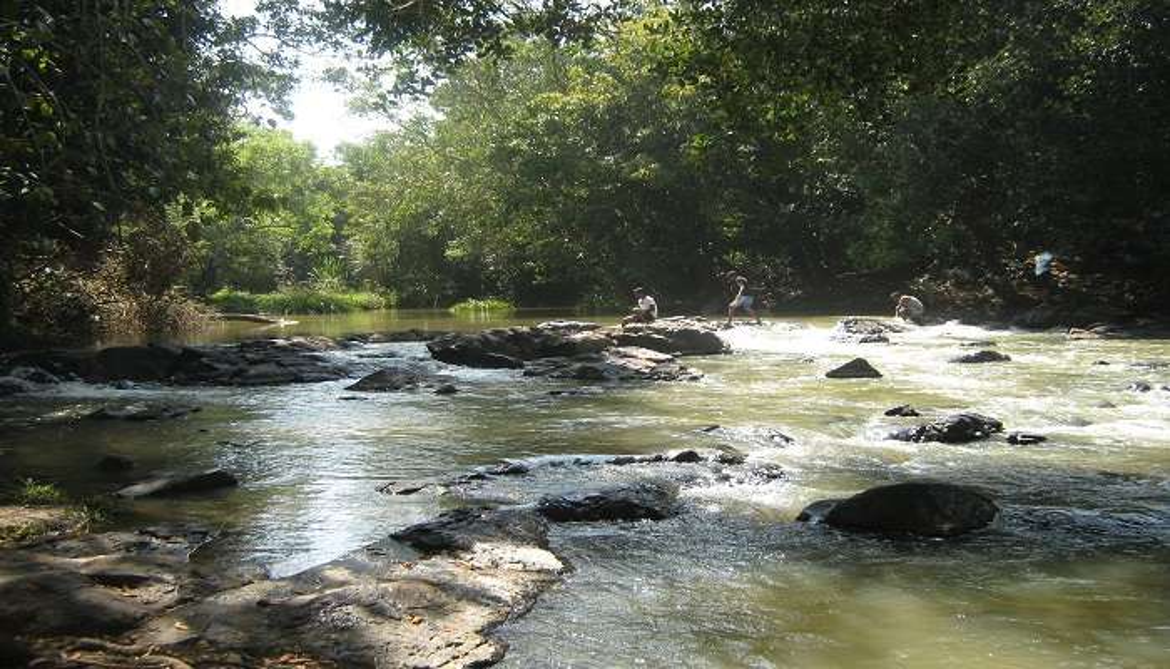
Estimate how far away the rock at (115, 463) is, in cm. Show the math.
Edges: (97, 463), (134, 464)
Physical size ≈ 32.6 cm
Apparent size = √((134 − 97)² + (464 − 463)²) = 37 px
Focal length ≈ 930 px
Depth = focal length × physical size / apparent size = 930 × 32.6 / 37 = 819.4 cm
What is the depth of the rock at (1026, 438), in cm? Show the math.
Edges: (1005, 438), (1047, 438)
Physical size ≈ 41.5 cm
Apparent size = 1047 − 1005 = 42 px
Depth = focal length × physical size / apparent size = 930 × 41.5 / 42 = 918.9 cm
